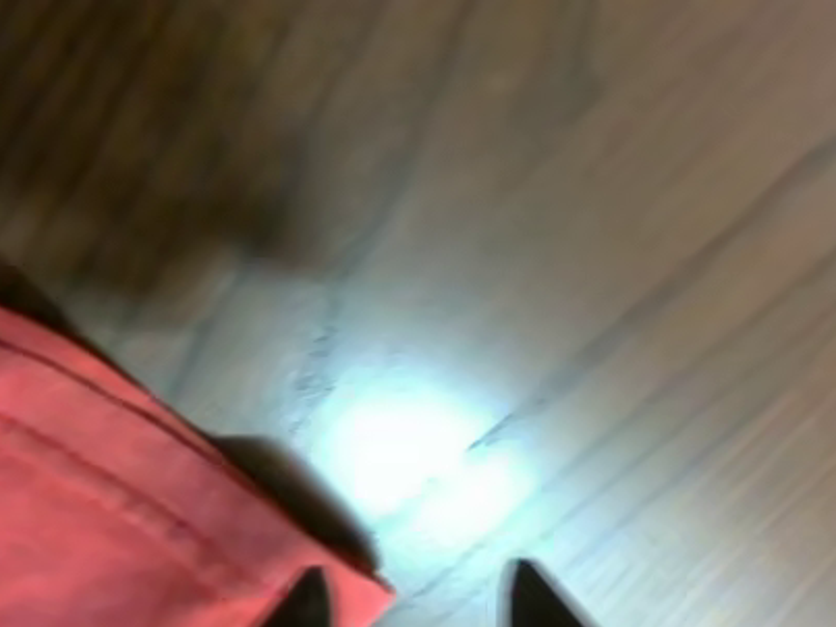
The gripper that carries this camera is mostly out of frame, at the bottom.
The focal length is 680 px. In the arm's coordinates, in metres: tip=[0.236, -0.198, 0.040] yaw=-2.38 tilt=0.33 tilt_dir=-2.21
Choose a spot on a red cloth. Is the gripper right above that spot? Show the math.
Red cloth: pixel (28, 559)
Going straight down, the gripper lands at: (334, 445)
Error right in the picture: about -0.061 m
Error up in the picture: about -0.013 m
Picture right, in the arm's axes = (cos(yaw), sin(yaw)) = (cos(-2.38), sin(-2.38)) = (-0.724, -0.690)
Picture up, in the arm's axes = (-sin(yaw), cos(yaw)) = (0.690, -0.724)
Move = error right * picture right + error up * picture up = -0.061 * (-0.724, -0.690) + (-0.013) * (0.690, -0.724) = (0.035, 0.052) m
Goal = tip + move = (0.236, -0.198) + (0.035, 0.052) = (0.271, -0.146) m
Length of the move = sqrt(0.035^2 + 0.052^2) = 0.063 m
Lined up (within 0.02 m)? 0.063 >= 0.02, so no
